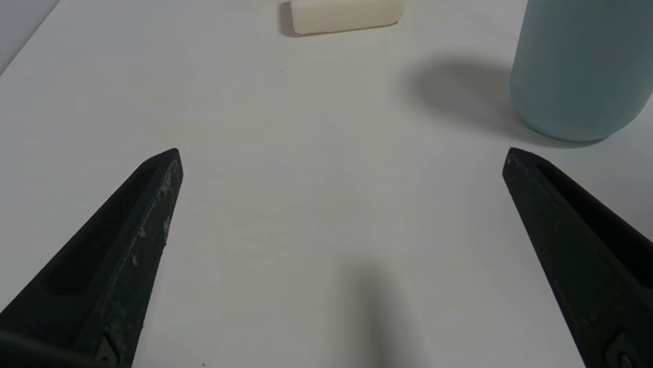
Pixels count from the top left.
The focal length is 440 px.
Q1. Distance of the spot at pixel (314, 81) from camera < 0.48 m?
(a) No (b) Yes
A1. b

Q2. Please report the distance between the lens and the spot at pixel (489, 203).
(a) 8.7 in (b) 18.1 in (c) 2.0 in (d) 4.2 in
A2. a

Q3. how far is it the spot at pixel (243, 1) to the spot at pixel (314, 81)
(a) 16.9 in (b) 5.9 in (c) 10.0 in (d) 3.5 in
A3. b

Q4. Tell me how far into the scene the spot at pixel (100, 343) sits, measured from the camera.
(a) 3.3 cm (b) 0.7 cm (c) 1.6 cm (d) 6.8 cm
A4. d

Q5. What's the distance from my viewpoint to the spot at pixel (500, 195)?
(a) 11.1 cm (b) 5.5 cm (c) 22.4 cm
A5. c

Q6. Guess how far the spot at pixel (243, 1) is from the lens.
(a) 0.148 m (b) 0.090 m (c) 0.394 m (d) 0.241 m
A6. c

